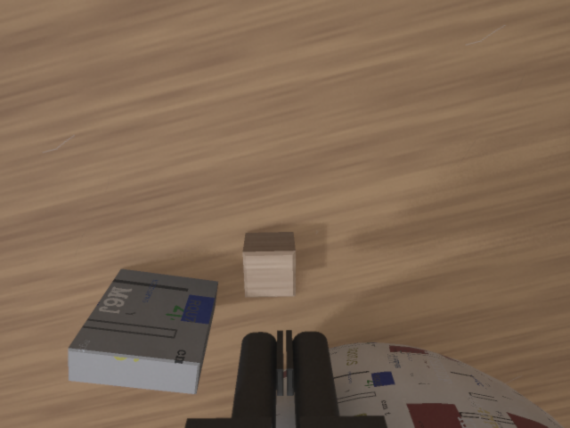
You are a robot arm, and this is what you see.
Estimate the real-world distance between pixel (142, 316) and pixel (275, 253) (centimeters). approx. 6.7 cm
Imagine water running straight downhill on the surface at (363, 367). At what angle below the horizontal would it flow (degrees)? approx. 72°
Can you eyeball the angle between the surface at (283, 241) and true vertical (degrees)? approx. 0°
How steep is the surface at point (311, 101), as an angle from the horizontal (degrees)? approx. 0°
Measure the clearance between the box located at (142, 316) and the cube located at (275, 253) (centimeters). approx. 1.6 cm
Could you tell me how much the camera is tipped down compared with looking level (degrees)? approx. 68°
